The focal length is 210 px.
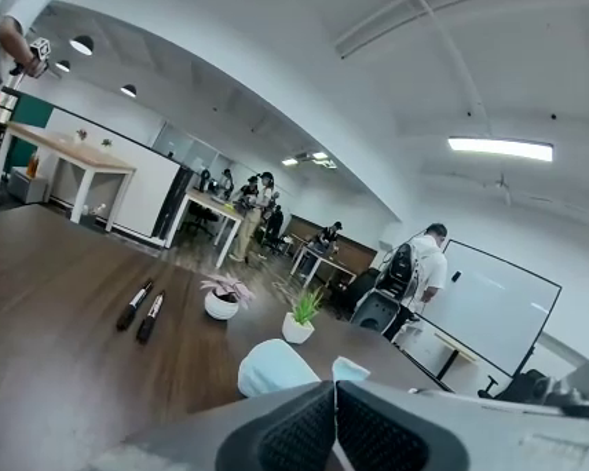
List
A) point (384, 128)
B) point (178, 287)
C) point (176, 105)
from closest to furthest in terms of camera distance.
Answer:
point (178, 287)
point (384, 128)
point (176, 105)

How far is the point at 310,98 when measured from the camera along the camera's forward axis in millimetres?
2533

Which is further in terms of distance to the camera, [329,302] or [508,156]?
[329,302]

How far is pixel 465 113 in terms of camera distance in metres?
1.97

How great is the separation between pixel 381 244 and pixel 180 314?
3.99 meters

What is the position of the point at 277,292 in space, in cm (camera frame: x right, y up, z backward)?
(-26.3, -81.8, -293.6)

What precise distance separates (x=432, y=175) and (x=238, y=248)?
3621 millimetres

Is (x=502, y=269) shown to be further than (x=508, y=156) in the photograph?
No

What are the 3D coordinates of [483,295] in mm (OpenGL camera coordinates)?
(1684, -476, -1336)

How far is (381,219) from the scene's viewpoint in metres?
4.15

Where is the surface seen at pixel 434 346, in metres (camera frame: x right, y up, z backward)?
(2.035, -1.589, -2.319)

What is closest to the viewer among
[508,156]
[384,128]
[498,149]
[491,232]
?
[498,149]

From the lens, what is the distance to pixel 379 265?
12.269ft

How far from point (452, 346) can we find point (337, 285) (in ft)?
6.70

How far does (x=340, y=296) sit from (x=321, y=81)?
3.31 m

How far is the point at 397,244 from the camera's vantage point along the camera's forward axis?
3491 millimetres

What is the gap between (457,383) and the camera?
67.07 inches

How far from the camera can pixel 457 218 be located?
9.097 ft

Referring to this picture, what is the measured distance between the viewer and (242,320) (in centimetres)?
39.5

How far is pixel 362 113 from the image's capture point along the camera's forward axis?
282.4 cm

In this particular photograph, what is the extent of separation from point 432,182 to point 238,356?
4233mm

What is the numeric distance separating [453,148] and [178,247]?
3.66 meters

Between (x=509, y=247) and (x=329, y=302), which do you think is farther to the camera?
(x=329, y=302)
